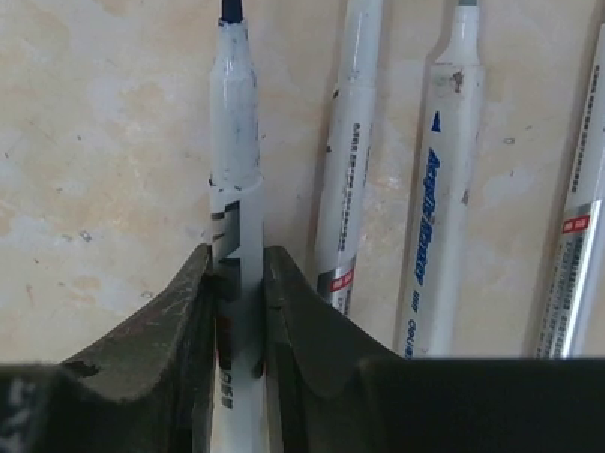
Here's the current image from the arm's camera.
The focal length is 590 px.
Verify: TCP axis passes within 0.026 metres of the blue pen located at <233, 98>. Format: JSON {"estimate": false}
